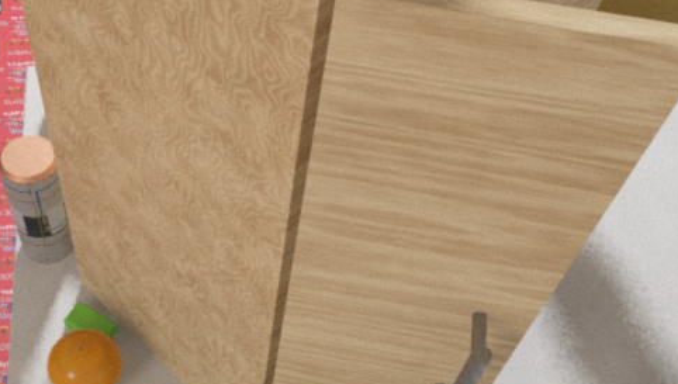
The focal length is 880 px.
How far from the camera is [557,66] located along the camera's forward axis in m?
0.35

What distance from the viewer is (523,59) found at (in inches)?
13.78

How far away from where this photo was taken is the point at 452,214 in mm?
431

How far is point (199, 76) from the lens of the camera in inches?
17.47

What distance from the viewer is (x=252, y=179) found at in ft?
1.53

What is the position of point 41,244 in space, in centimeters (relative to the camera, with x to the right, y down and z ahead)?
(-27.6, 4.8, 79.0)

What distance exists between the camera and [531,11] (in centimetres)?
34.0

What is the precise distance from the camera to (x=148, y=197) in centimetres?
58.0

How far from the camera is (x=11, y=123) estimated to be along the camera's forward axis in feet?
6.90

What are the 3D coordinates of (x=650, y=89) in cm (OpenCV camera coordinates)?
(11.9, -3.9, 35.5)

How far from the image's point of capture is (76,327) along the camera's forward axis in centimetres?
77.1
